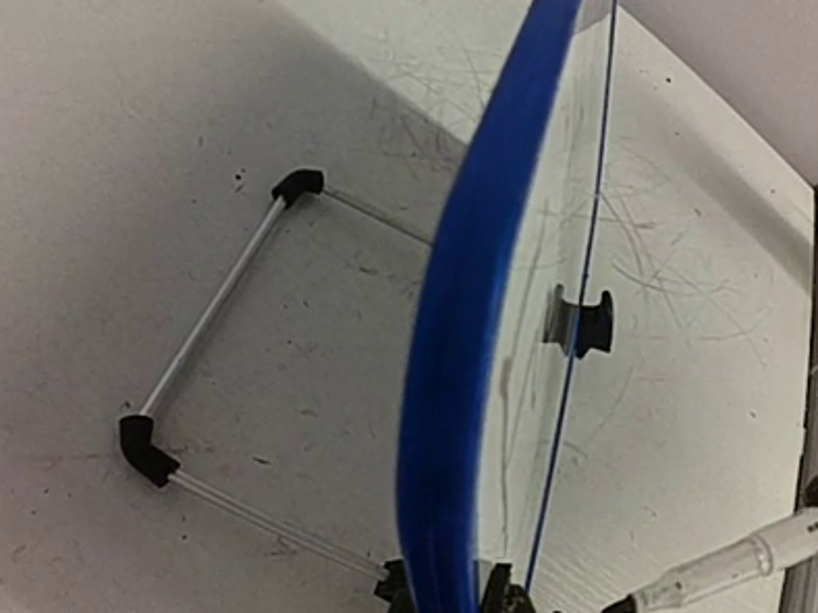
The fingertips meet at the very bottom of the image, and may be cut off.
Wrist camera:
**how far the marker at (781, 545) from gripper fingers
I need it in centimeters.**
6.8 centimetres

